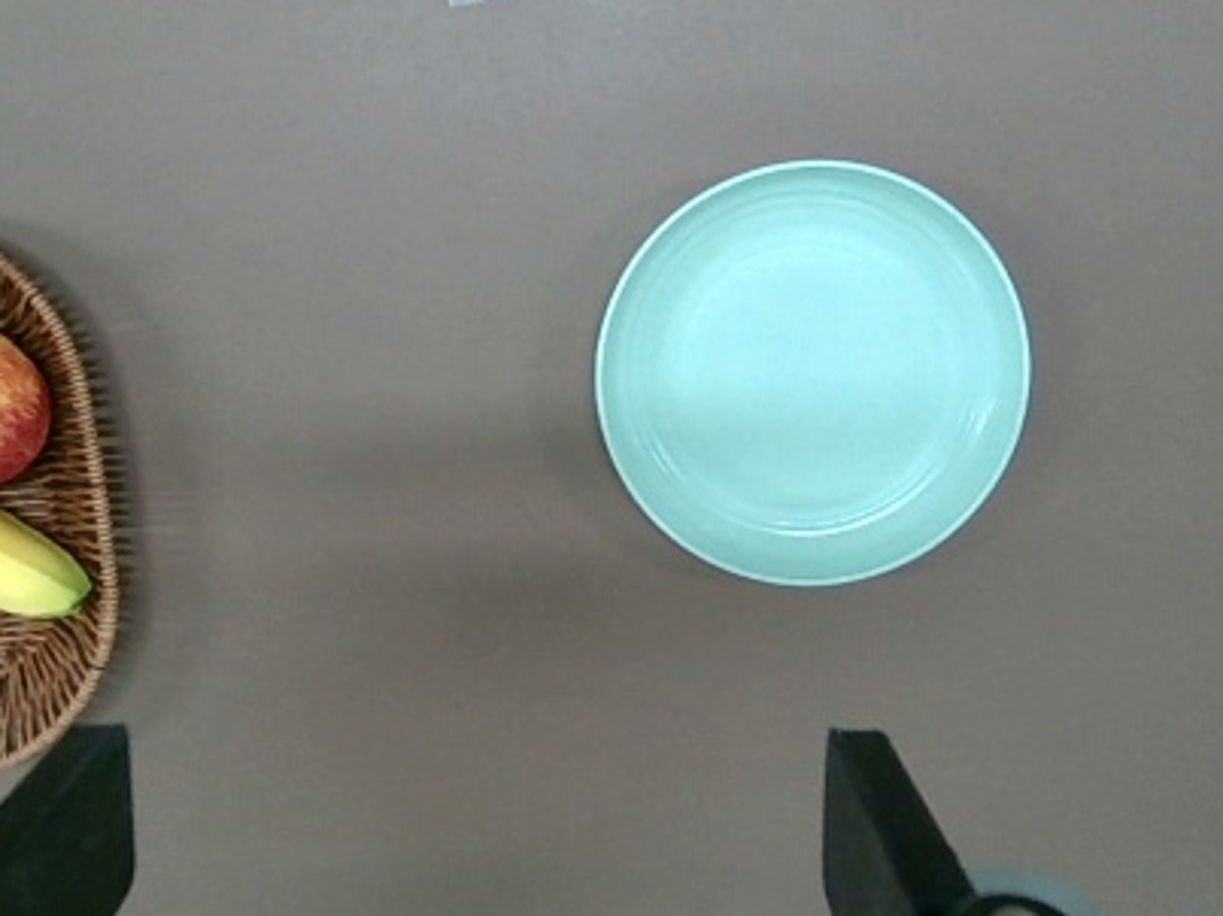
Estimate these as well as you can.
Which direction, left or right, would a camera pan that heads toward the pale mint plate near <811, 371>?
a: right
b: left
a
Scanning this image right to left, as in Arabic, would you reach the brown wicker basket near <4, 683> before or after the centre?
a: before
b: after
b
